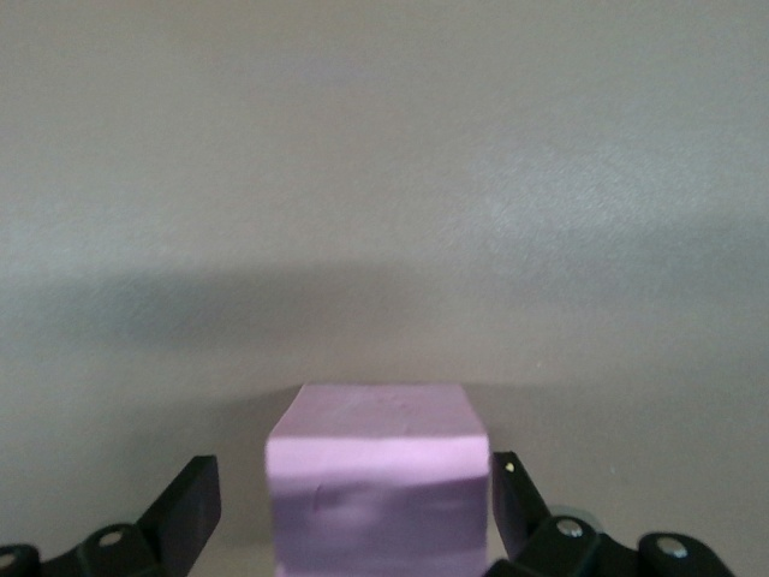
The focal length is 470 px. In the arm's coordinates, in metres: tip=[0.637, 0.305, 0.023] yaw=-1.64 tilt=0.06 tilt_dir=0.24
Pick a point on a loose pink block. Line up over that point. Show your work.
Loose pink block: at (379, 487)
Where the gripper would land: (356, 459)
Offset right in the image ≈ 0.010 m
Offset up in the image ≈ 0.007 m (as if seen from straight overhead; perspective puts the point's pixel below the landing spot)
Image right, in the arm's axes = (cos(yaw), sin(yaw)) = (cos(-1.64), sin(-1.64)) = (-0.069, -0.998)
Image up, in the arm's axes = (-sin(yaw), cos(yaw)) = (0.998, -0.069)
Move = offset right × image right + offset up × image up = 0.010 × (-0.069, -0.998) + 0.007 × (0.998, -0.069) = (0.006, -0.010) m
New position = tip + move = (0.637, 0.305) + (0.006, -0.010) = (0.643, 0.295) m
Distance to move = √(0.006² + (-0.010)²) = 0.012 m
Already lined up (within 0.02 m)? 0.012 < 0.02, so yes
